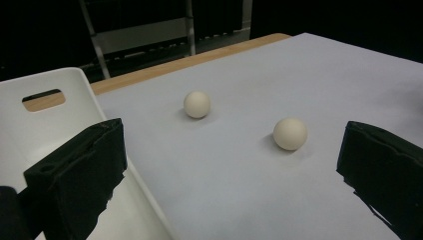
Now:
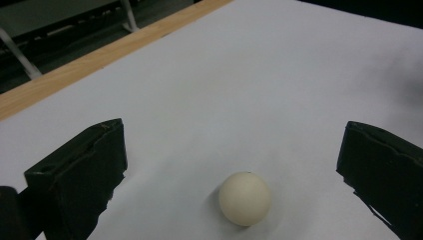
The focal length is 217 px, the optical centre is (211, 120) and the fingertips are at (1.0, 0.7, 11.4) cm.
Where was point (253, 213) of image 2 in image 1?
[296, 139]
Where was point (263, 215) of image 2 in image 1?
[302, 142]
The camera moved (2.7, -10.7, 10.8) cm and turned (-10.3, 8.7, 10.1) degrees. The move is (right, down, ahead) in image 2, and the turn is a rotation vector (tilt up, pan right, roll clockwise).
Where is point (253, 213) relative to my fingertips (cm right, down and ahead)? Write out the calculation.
Match in image 1: (296, 139)
Lens distortion: small
Corrected for the turn = (296, 139) rotated by (10.3, -8.7, -10.1) degrees = (259, 88)
Disparity in y = 88 - 213 = -125 px
Pixels from centre = 88 - 120 = -32 px
Depth = (focal length * move down - pixels from centre * move ahead) / disparity = (217 * (-10.7) - (-32) * 10.8) / (-125) = (-2321.9 - (-345.6)) / (-125) = -1976.3 / (-125) = 15.8 cm
Right of the camera = (x - centre x) * depth / focal length = (253 - 211) * 15.8 / 217 = 3.1 cm
Down from the camera = (y - centre y) * depth / focal length = (213 - 120) * 15.8 / 217 = 6.8 cm
Offset = (right, down, depth) - fingertips = (3.1, 6.8, 15.8) - (1.0, 0.7, 11.4) = (2.1, 6.1, 4.4) cm
If I closed now, would that point be between the fingertips? no
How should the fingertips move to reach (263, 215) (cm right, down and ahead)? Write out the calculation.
Match in image 1: (302, 142)
Lens distortion: small
Corrected for the turn = (302, 142) rotated by (10.3, -8.7, -10.1) degrees = (265, 90)
Disparity in y = 90 - 215 = -125 px
Pixels from centre = 90 - 120 = -30 px
Depth = (focal length * move down - pixels from centre * move ahead) / disparity = (217 * (-10.7) - (-30) * 10.8) / (-125) = (-2321.9 - (-324)) / (-125) = -1997.9 / (-125) = 16.0 cm
Right of the camera = (x - centre x) * depth / focal length = (263 - 211) * 16.0 / 217 = 3.8 cm
Down from the camera = (y - centre y) * depth / focal length = (215 - 120) * 16.0 / 217 = 7.0 cm
Offset = (right, down, depth) - fingertips = (3.8, 7.0, 16.0) - (1.0, 0.7, 11.4) = (2.8, 6.3, 4.6) cm
If I closed now, would that point be between the fingertips? no
